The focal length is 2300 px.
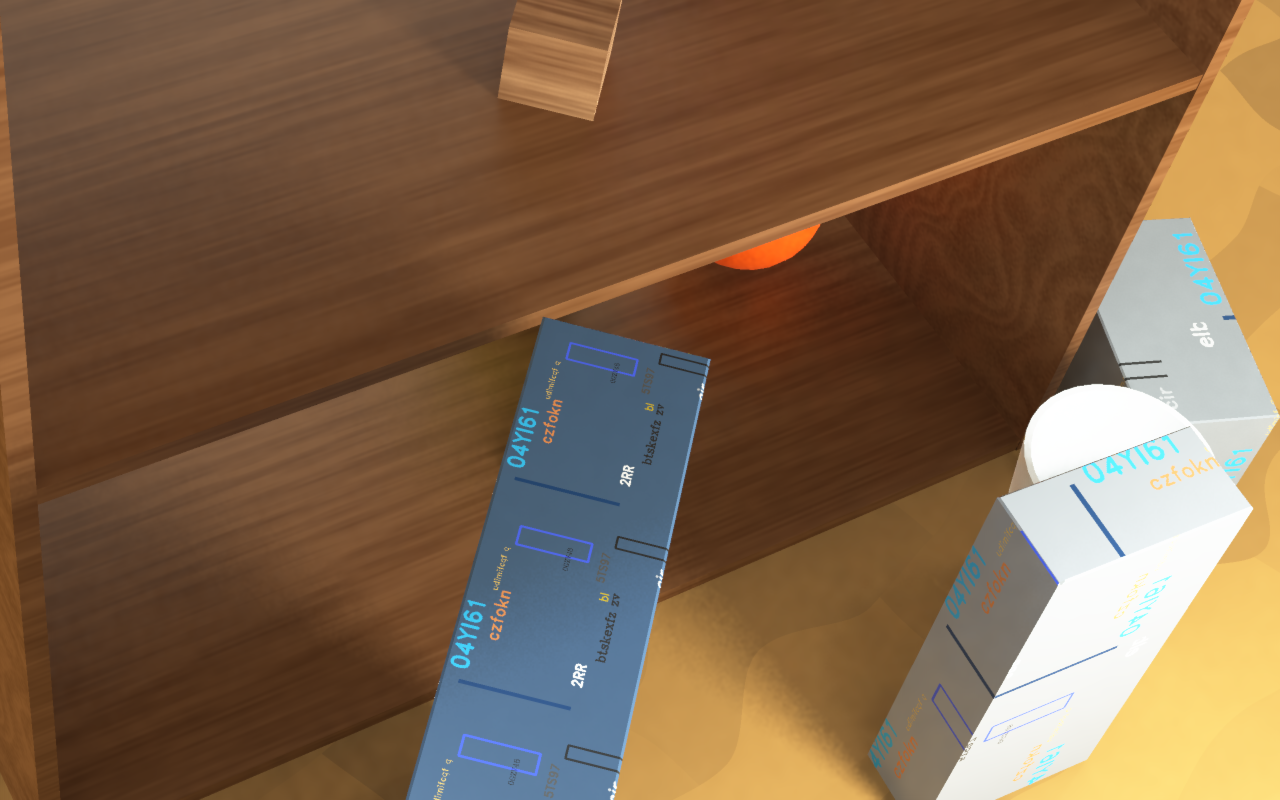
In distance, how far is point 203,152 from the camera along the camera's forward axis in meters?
0.780

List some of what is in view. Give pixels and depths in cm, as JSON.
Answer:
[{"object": "box", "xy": [1057, 620], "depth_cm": 82.8}]

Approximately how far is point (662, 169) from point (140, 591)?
302 millimetres

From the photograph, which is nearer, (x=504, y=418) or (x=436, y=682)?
(x=436, y=682)

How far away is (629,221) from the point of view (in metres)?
0.793

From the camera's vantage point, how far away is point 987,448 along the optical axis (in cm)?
107.1

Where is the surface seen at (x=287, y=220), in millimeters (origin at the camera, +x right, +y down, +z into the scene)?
(-118, -60, 769)

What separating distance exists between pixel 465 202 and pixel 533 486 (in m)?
0.147

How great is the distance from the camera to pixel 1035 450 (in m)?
0.979

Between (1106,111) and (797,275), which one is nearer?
(1106,111)

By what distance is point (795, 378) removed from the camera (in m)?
1.077

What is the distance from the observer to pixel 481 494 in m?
1.009

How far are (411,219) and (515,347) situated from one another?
0.286 m

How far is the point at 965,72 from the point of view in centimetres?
86.6

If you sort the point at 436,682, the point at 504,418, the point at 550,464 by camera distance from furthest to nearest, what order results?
the point at 504,418 > the point at 436,682 > the point at 550,464

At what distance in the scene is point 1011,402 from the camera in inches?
42.25

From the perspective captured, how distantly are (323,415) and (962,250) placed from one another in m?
0.303

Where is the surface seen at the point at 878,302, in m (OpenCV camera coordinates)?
(0.115, -0.047, 1.114)
